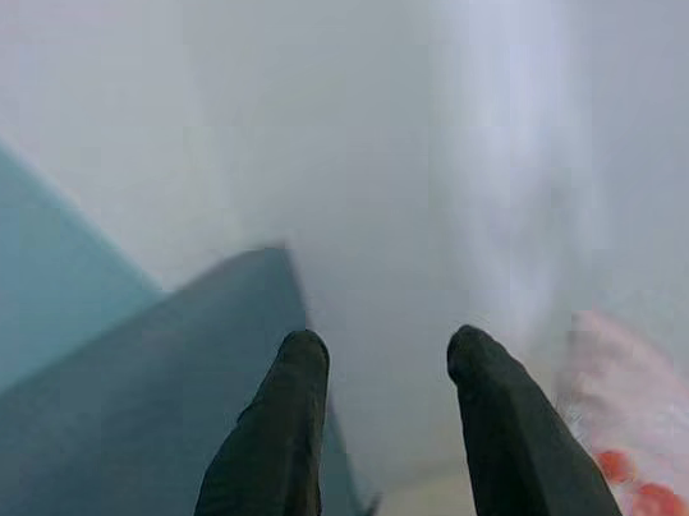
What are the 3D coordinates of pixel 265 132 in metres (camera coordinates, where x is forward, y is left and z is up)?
(0.817, 0.124, 0.195)

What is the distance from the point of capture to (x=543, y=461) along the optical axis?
0.066 meters

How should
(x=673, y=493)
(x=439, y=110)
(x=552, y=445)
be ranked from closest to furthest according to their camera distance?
1. (x=552, y=445)
2. (x=673, y=493)
3. (x=439, y=110)

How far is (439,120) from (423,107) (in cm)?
3.2

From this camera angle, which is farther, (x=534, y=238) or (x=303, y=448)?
(x=534, y=238)

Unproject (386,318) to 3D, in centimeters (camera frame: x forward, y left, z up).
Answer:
(87.1, -7.0, -10.2)

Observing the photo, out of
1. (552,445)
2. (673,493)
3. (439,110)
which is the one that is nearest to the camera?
(552,445)

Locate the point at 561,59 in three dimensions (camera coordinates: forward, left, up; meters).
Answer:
(0.795, -0.332, 0.304)

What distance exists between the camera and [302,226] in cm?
86.3

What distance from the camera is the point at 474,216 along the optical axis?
84.1cm

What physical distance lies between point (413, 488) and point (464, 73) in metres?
0.705

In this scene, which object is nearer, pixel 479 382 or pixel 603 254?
pixel 479 382

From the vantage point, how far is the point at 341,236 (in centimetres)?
85.9

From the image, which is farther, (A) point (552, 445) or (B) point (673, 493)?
(B) point (673, 493)

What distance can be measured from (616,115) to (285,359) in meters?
0.880

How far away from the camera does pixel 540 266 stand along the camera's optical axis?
0.847 meters

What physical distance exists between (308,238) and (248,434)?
0.797 m

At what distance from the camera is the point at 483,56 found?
0.801 meters

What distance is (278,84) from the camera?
0.788 m

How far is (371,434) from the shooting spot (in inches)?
35.35

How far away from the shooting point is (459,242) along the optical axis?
847mm

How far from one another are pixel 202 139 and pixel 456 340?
75.9cm

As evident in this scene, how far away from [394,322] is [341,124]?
13.08 inches
